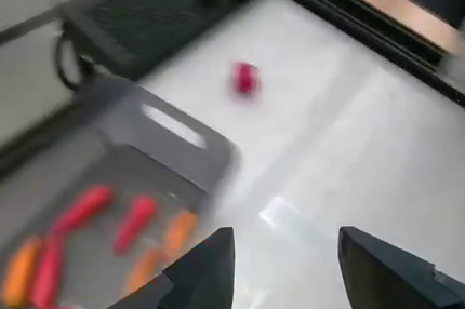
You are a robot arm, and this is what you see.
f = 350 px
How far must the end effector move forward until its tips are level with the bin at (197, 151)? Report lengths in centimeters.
19.8 cm

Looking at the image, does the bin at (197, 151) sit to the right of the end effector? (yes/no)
no

